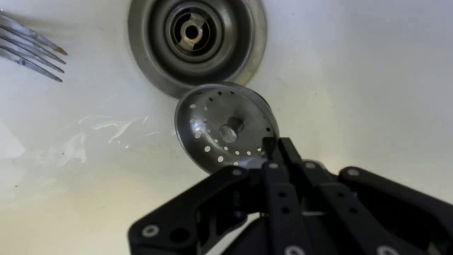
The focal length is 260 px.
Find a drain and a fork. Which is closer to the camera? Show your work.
Drain: at (197, 39), depth: about 21.3 cm
Fork: at (19, 48), depth: about 16.9 cm
Compare the depths: 16.9 < 21.3
Closer: fork
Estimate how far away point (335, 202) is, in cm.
9.3
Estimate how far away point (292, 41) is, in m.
0.23
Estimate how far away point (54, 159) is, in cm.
21.2
